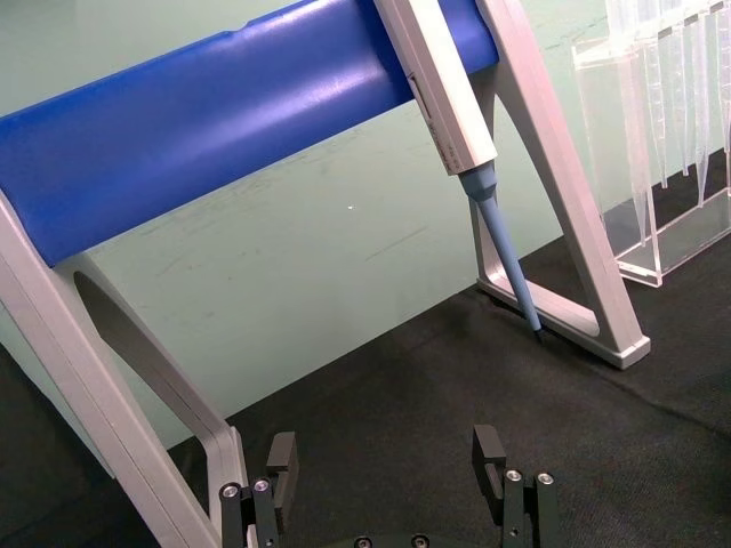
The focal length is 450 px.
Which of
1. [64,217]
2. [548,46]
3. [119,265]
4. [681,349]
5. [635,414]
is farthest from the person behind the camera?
[548,46]

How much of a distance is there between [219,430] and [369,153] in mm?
471

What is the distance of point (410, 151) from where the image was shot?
0.72m

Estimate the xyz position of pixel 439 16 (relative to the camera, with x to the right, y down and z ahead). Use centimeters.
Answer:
(3.6, -12.7, 22.6)

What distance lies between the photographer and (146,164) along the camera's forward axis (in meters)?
0.23

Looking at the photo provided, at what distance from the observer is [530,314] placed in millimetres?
272

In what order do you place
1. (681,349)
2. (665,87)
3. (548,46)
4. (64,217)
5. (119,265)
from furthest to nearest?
(548,46) → (119,265) → (665,87) → (681,349) → (64,217)

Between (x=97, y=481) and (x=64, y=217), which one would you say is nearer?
(x=64, y=217)

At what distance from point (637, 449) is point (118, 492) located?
0.43 meters

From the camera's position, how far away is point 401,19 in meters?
0.22

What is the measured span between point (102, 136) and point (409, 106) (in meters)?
0.56

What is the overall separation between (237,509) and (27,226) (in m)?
0.17

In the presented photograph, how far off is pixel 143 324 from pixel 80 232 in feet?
0.34

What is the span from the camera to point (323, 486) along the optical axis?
316 mm

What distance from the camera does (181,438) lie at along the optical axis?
2.504 feet

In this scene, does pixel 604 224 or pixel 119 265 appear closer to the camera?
pixel 604 224

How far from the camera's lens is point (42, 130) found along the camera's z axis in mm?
215

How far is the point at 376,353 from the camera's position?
0.42 meters

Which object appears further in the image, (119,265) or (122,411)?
(119,265)

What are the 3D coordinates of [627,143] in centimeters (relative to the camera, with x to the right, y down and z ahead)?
(19.0, -9.0, 32.5)

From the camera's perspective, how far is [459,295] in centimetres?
43.9

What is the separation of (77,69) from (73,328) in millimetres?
483

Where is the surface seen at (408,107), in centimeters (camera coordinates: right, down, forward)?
(6.4, -25.0, 70.5)
